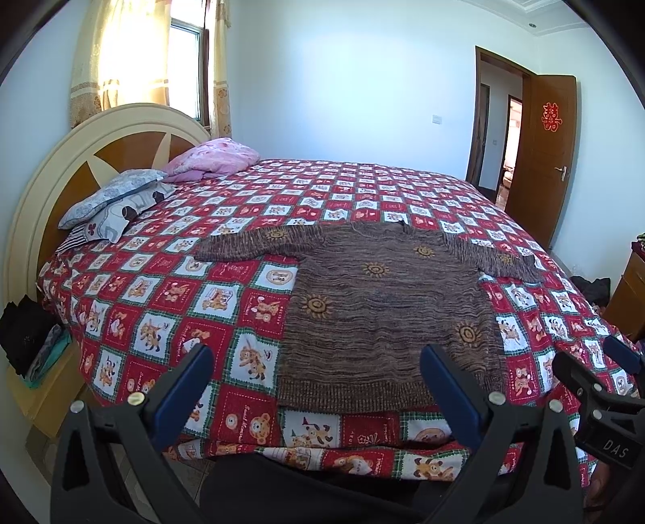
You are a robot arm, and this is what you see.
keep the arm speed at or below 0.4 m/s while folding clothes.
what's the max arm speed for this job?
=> 0.4 m/s
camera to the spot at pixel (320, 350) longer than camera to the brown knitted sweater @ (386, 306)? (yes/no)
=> No
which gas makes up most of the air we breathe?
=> nitrogen
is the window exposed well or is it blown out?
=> it's quite blown out, with the daylight coming through very bright.
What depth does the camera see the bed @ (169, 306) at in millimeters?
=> About 368 mm
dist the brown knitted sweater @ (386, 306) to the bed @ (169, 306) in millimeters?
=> About 367 mm
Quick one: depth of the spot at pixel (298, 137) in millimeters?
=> About 2066 mm
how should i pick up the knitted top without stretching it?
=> support it from underneath with both grippers and lift gently, rather than pulling it by a sleeve or the neckline.
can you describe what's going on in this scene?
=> it's a bedroom with a brown knitted sweater laid out flat on a bed with a red checked cover with cartoon animals on it. pillows sit by the rounded headboard, and a brown door stands open at the back. dark robot arms reach in from the bottom of the view.
